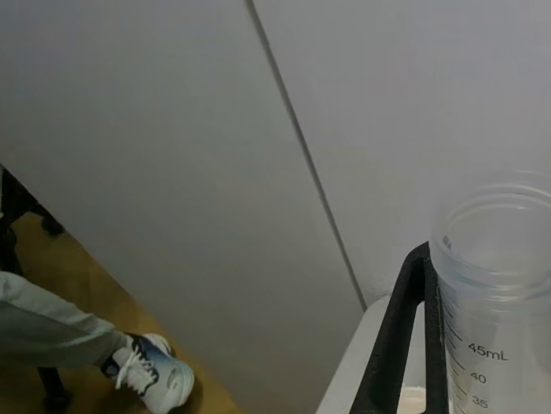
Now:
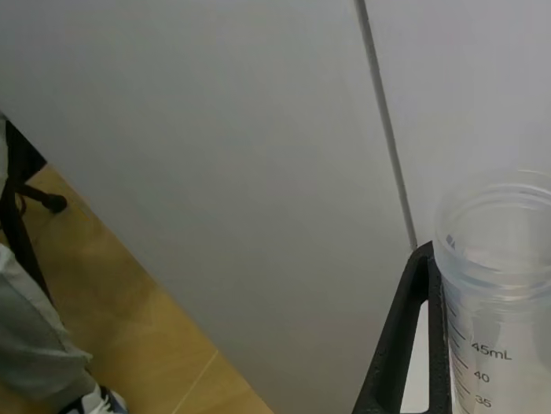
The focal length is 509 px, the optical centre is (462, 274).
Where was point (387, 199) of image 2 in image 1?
[332, 258]
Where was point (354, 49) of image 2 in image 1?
[296, 162]
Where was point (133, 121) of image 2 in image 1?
[131, 196]
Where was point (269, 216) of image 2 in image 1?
[242, 267]
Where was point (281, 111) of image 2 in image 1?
[247, 196]
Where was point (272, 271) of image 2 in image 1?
[248, 308]
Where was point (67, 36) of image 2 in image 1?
[81, 139]
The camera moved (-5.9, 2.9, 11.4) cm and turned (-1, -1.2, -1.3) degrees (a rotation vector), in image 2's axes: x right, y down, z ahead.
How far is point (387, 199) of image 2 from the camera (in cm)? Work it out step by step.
Same point in image 1: (332, 258)
Lens distortion: small
Without the rotation = (332, 258) rotated by (1, 1.2, 1.3) degrees = (344, 246)
Disparity in y = 246 − 199 = 47 px
Pixels from centre = 246 − 274 = -28 px
Depth = (focal length × move down − pixels from centre × move ahead) / disparity = (509 × 2.9 − (-28) × 11.4) / 47 = (1476.1 − (-319.2)) / 47 = 1795.3 / 47 = 38.2 cm
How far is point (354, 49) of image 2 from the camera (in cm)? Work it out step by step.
Same point in image 1: (296, 162)
Lens distortion: small
Without the rotation = (296, 162) rotated by (1, 1.2, 1.3) degrees = (310, 150)
Disparity in y = 150 − 49 = 101 px
Pixels from centre = 150 − 274 = -124 px
Depth = (focal length × move down − pixels from centre × move ahead) / disparity = (509 × 2.9 − (-124) × 11.4) / 101 = (1476.1 − (-1413.6)) / 101 = 2889.7 / 101 = 28.6 cm
